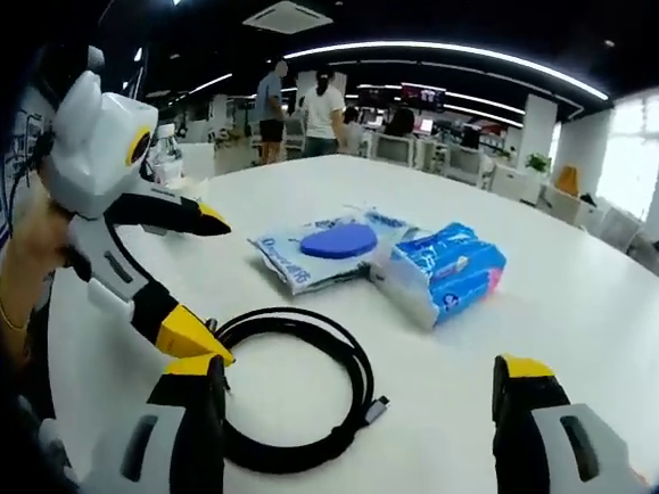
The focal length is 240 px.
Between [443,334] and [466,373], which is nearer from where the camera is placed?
[466,373]

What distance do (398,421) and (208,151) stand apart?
87.40 inches

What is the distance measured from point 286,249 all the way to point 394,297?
0.471 feet

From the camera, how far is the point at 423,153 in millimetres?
2746

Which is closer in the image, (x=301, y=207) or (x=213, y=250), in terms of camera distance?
(x=213, y=250)

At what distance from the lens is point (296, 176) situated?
69.2 cm

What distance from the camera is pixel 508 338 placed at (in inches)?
7.51

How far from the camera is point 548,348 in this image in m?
0.167

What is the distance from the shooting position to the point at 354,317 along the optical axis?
229 millimetres

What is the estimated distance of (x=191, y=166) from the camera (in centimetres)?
172.9

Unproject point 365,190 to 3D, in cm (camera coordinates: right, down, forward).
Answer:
(9.2, -14.5, 60.0)

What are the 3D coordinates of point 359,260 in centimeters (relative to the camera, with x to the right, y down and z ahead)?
(3.5, 1.5, 28.0)

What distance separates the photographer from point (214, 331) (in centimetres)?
19.4

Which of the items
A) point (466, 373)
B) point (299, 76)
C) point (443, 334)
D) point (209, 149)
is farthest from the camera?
point (299, 76)

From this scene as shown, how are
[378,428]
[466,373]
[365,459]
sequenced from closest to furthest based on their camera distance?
[365,459] → [378,428] → [466,373]

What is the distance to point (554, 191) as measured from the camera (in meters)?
1.800

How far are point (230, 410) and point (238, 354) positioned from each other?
54 millimetres

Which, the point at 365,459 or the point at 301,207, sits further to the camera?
the point at 301,207

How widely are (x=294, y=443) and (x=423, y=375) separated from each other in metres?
0.117

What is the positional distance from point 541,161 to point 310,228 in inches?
137.39

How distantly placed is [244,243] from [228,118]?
5378 mm

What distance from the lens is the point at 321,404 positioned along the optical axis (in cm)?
14.9

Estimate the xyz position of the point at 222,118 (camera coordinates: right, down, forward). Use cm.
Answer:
(-240.8, -277.5, 435.8)
